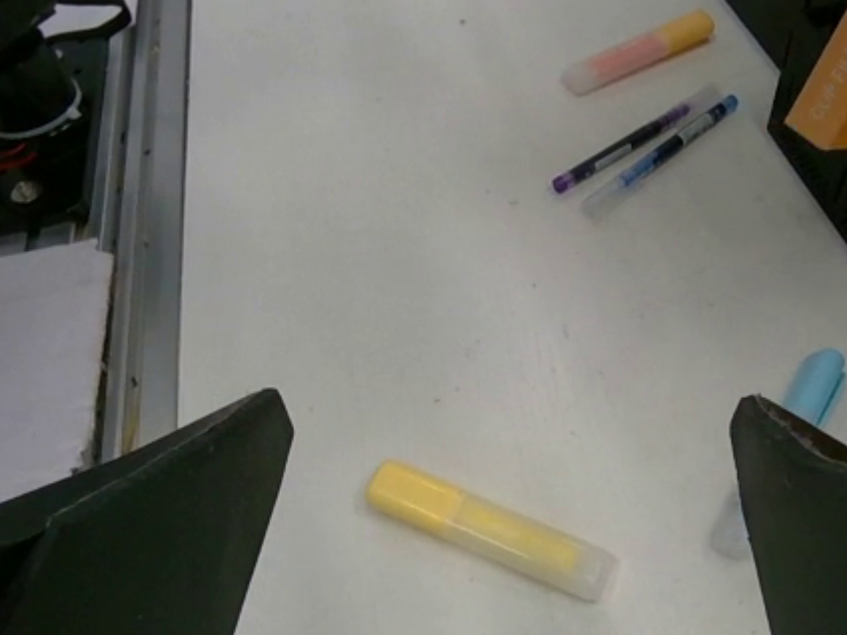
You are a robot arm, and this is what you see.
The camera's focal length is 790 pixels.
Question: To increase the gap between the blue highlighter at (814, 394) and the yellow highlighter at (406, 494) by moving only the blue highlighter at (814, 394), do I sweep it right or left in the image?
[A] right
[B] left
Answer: [A] right

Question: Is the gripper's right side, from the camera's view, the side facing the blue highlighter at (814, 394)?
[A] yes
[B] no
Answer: [A] yes

